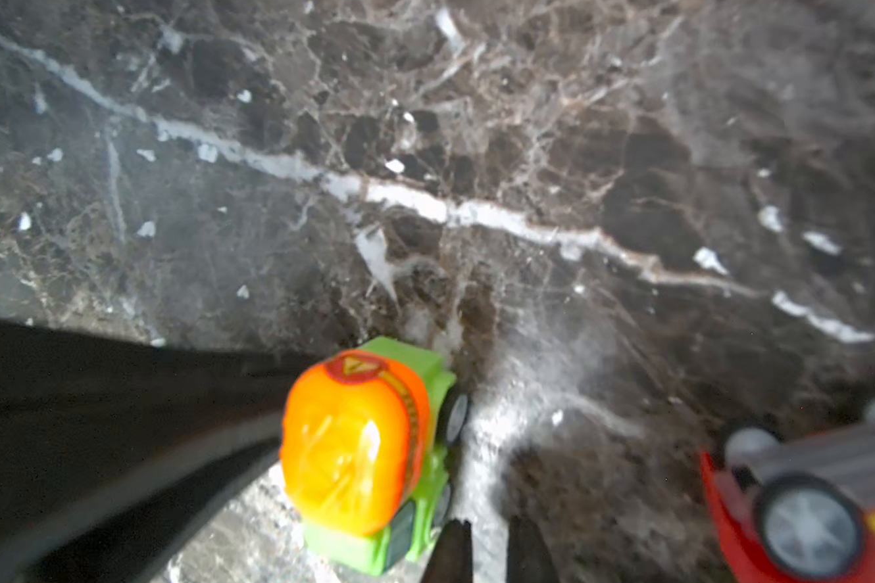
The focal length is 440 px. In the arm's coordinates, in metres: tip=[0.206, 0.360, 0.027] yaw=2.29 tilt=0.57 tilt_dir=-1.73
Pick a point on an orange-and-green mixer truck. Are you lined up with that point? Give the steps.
Orange-and-green mixer truck: pixel (356, 457)
Going straight down, the gripper lands at: (484, 535)
Gap right in the picture ≈ -0.015 m
Gap up in the picture ≈ 0.022 m
Picture right, in the arm's axes = (cos(yaw), sin(yaw)) = (cos(2.29), sin(2.29)) = (-0.659, 0.752)
Picture up, in the arm's axes = (-sin(yaw), cos(yaw)) = (-0.752, -0.659)
Move = gap right × picture right + gap up × picture up = -0.015 × (-0.659, 0.752) + 0.022 × (-0.752, -0.659) = (-0.007, -0.026) m
Goal = tip + move = (0.206, 0.360) + (-0.007, -0.026) = (0.199, 0.334) m
Distance to move = √((-0.007)² + (-0.026)²) = 0.027 m
Lined up (within 0.02 m)? 0.027 ≥ 0.02, so no
